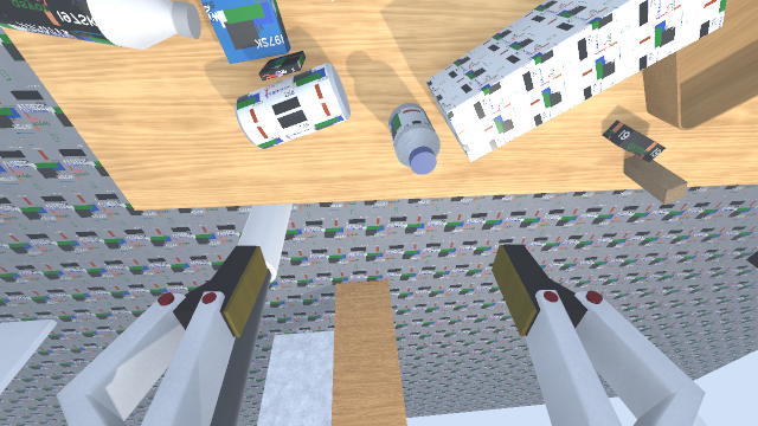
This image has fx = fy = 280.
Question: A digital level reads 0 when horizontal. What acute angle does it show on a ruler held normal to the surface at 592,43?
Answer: 90 deg

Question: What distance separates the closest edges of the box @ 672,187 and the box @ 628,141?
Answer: 1.2 centimetres

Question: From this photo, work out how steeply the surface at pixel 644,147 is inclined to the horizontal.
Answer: 0 deg

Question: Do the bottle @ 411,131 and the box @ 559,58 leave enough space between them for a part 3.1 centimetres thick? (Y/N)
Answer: N

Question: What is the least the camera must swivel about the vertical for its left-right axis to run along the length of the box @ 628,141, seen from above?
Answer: 24 deg

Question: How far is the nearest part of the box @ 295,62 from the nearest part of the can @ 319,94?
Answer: 0.7 centimetres

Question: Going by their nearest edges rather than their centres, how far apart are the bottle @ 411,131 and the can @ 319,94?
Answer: 5.7 centimetres

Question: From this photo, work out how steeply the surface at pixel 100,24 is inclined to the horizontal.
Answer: 16 deg

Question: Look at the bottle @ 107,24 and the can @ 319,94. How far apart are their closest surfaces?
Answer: 6.4 centimetres

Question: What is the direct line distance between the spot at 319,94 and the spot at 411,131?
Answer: 11.1 centimetres

